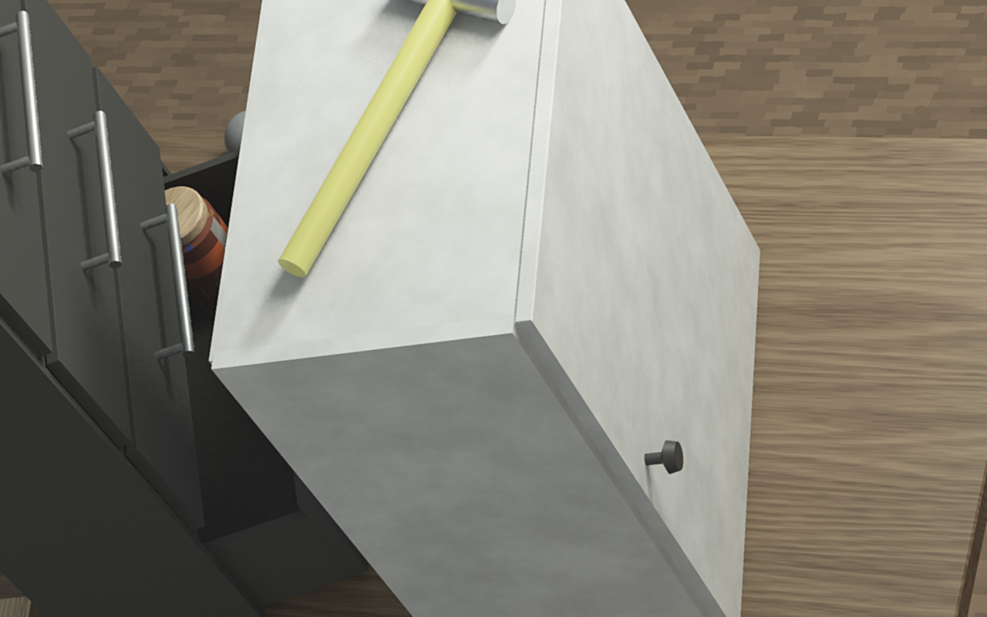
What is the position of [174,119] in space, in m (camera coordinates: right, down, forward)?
(-0.443, -0.262, 4.874)

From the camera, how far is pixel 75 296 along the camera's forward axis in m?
2.96

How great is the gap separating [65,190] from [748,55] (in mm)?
1710

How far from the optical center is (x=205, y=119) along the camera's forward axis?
191.12 inches

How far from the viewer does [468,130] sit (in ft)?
8.97

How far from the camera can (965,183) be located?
3198mm

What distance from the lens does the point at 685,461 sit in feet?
9.64

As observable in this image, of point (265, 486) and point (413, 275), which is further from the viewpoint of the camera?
point (265, 486)

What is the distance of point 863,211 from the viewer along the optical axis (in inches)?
126.82

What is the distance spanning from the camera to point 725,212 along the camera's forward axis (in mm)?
3143

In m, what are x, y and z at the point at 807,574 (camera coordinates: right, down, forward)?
(0.272, 0.231, 3.039)

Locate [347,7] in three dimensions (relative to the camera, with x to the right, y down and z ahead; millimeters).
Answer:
(-119, -244, 2847)

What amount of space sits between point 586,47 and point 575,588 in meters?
0.47

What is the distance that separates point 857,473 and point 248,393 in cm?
62.3

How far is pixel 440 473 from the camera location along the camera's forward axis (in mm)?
2808

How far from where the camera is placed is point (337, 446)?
9.134 ft

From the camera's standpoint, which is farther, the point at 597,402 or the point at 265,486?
the point at 265,486

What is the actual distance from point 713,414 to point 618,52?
0.34 m

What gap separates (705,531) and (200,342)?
0.65 meters

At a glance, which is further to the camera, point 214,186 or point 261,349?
point 214,186

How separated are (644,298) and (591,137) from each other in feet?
0.52
